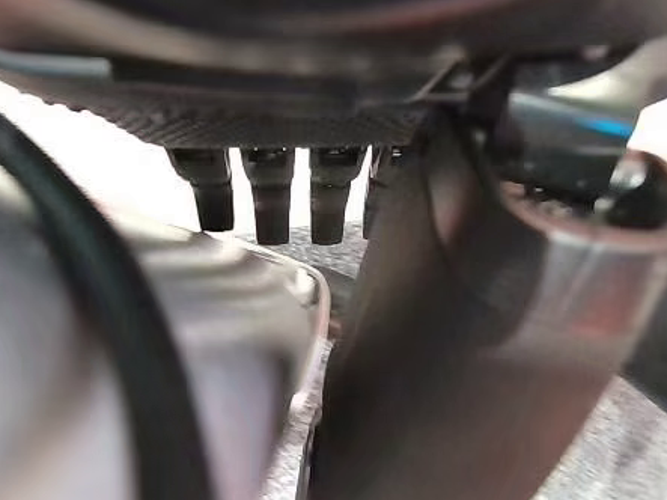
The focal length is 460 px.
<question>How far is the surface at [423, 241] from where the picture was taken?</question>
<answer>2.6 inches.</answer>
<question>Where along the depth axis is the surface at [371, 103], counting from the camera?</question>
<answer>2.6 inches.</answer>
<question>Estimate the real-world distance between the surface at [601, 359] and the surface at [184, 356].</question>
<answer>2.5 inches.</answer>
